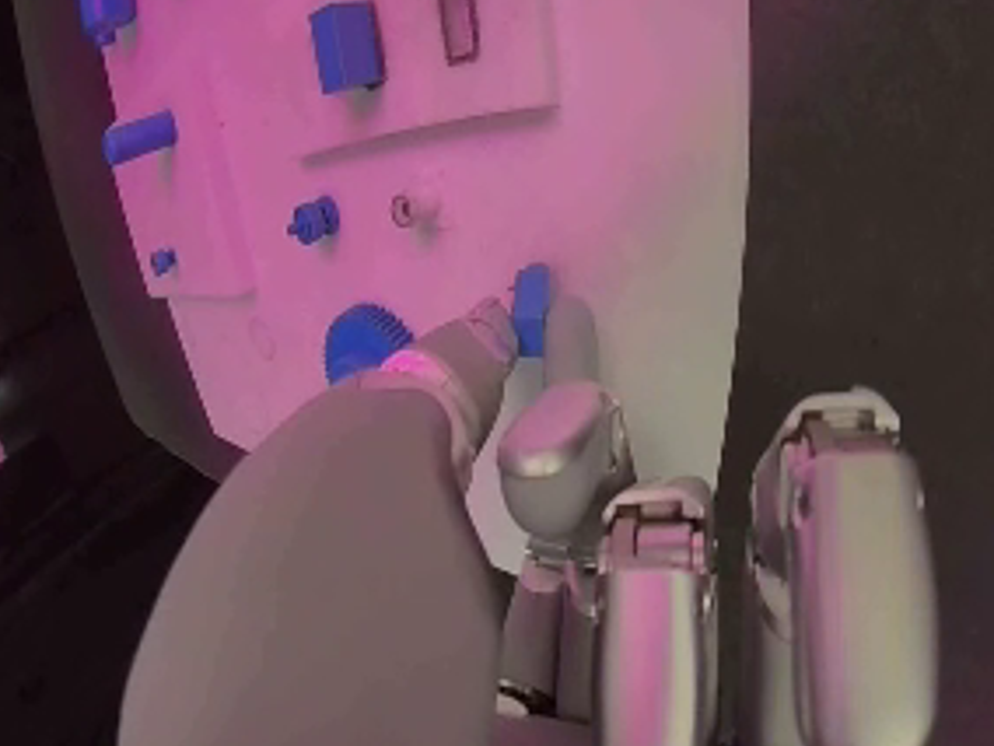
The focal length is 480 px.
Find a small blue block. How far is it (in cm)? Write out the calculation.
Location: (344, 33)
Endpoints: (340, 6), (354, 85)
Span in the image = sqrt((354 - 340)^2 + (85 - 6)^2) = 80 px
Real span: about 2.1 cm
Depth = focal length * real span / span in the image = 480 * 2.1 / 80 = 12.6 cm
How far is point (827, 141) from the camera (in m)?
0.088
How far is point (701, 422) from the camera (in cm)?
14.0
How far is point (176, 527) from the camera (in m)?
0.895
